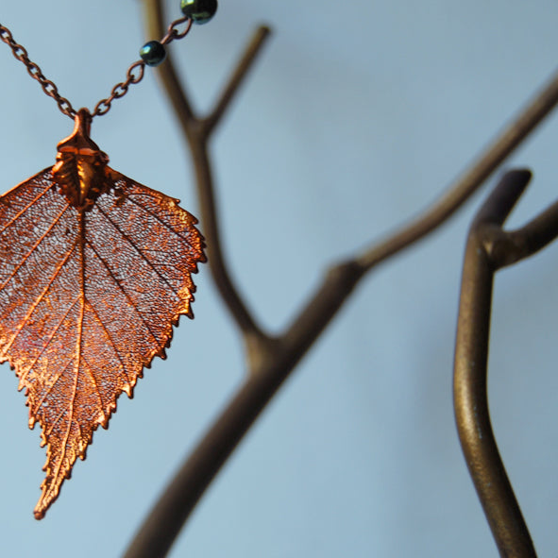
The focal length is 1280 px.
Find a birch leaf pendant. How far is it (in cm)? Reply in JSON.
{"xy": [82, 290], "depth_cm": 18.9}
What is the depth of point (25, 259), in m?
0.190
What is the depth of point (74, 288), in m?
0.189
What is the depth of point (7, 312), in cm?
19.0
